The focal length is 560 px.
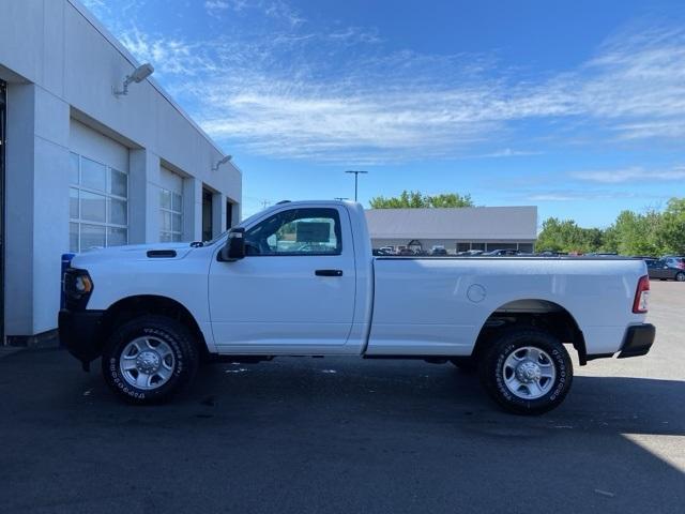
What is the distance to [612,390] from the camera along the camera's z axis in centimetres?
652

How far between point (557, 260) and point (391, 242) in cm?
4839

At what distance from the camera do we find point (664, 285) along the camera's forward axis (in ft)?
102

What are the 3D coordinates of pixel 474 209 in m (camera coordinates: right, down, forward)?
(13.32, -4.80, 56.09)

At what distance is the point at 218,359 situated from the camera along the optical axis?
5.78 m

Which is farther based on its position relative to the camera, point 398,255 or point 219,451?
point 398,255

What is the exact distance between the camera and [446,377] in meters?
7.02

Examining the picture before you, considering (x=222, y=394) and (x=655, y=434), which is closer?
(x=655, y=434)

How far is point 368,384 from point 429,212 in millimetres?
52081

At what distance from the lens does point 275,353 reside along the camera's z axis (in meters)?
5.59

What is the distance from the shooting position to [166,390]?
5.46 meters

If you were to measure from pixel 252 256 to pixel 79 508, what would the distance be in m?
2.70

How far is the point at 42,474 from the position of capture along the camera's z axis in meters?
3.92

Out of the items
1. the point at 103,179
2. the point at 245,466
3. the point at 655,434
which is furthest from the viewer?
the point at 103,179

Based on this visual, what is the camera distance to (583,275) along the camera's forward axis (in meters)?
5.45

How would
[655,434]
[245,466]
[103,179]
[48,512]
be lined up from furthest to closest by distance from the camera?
1. [103,179]
2. [655,434]
3. [245,466]
4. [48,512]

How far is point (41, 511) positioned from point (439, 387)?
170 inches

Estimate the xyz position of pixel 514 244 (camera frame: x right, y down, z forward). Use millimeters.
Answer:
(16213, -1162, 52531)

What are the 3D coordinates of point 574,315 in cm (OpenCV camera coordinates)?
(228, 57, 547)

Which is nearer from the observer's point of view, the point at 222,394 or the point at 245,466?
the point at 245,466

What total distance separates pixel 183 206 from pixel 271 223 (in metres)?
14.6

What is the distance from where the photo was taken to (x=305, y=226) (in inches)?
224

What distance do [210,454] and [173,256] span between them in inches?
81.4
